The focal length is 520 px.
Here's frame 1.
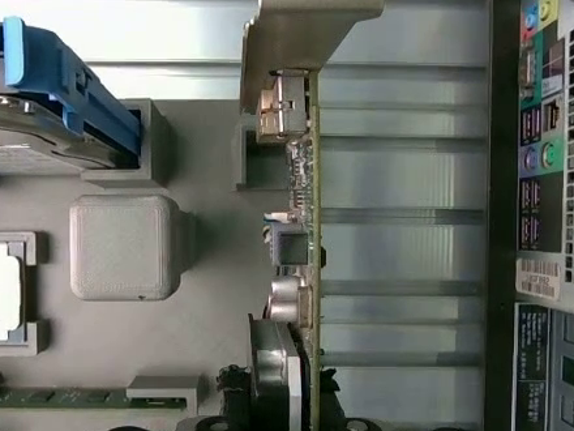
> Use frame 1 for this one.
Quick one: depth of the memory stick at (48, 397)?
It's about 25.0 centimetres away.
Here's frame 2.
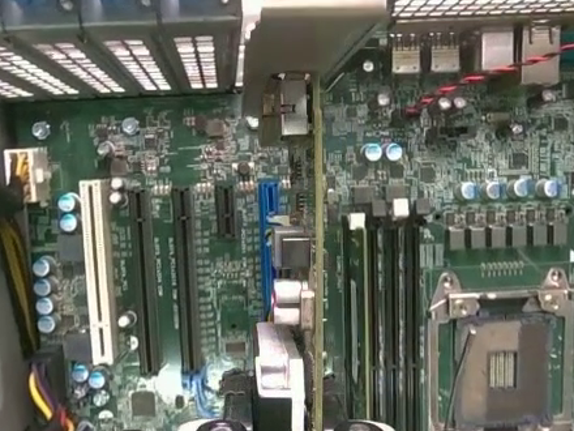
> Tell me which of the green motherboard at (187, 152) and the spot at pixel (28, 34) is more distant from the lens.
My answer is the green motherboard at (187, 152).
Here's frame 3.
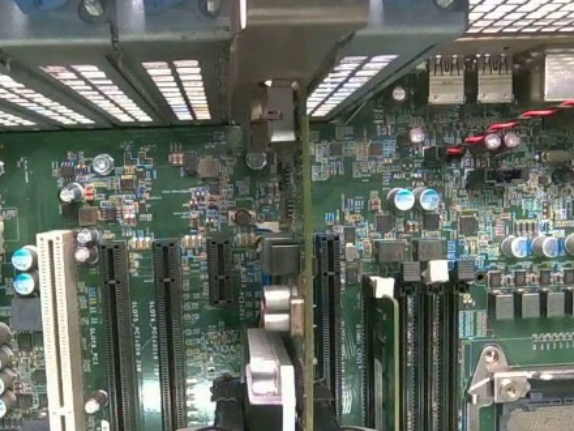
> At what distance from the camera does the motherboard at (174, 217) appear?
19.6 centimetres or so.
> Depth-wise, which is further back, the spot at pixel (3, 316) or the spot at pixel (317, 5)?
That's the spot at pixel (3, 316).
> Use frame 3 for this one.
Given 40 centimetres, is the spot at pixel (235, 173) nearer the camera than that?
Yep.
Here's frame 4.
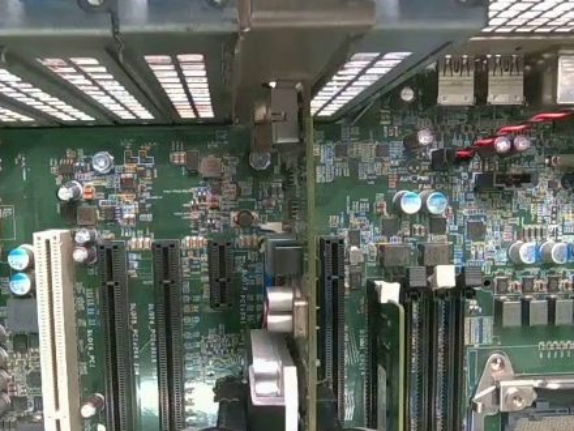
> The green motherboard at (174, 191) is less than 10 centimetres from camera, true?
Nope.
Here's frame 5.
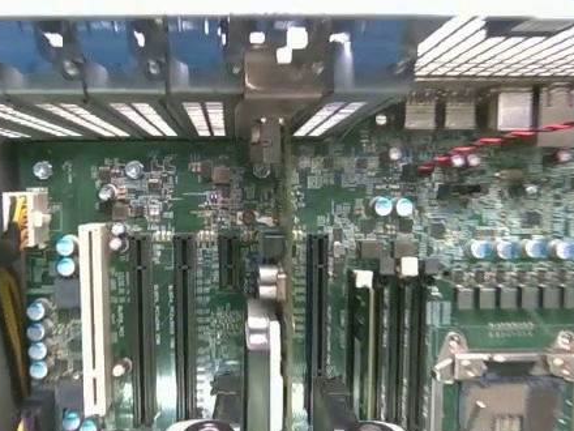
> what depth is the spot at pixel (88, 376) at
Approximately 22.1 centimetres.
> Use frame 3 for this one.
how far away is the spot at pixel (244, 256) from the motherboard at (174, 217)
3.1 centimetres
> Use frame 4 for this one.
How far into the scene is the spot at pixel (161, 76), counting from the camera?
Approximately 11.5 centimetres.
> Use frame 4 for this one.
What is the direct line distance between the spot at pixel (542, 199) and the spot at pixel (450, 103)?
It's about 5.7 centimetres.
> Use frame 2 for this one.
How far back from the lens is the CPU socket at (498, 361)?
Somewhere near 26.5 centimetres.
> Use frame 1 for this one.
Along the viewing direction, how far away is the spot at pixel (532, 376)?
Roughly 27.3 centimetres from the viewpoint.
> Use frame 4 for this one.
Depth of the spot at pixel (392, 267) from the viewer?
It's roughly 19.9 centimetres from the lens.
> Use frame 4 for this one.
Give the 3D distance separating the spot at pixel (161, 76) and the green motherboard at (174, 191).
Close to 8.0 centimetres.
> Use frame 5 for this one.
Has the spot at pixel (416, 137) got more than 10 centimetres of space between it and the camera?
Yep.
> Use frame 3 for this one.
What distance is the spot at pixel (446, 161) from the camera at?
I'd say 20.3 centimetres.
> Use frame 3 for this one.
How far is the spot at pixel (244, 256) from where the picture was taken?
Close to 19.9 centimetres.
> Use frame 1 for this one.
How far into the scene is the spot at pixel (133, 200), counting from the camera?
The camera is 13.7 centimetres from the spot at pixel (133, 200).
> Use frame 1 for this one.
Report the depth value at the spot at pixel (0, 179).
The spot at pixel (0, 179) sits about 26.7 centimetres away.
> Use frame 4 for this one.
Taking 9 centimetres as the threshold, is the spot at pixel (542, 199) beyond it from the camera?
Yep.
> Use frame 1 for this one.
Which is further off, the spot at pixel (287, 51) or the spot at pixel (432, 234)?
The spot at pixel (432, 234) is the more distant one.
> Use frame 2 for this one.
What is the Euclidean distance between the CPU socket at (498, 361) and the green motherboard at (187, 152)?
roughly 18.8 centimetres
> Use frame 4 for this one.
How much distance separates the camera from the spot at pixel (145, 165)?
I'd say 18.9 centimetres.
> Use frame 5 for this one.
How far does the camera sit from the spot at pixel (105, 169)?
I'd say 23.0 centimetres.
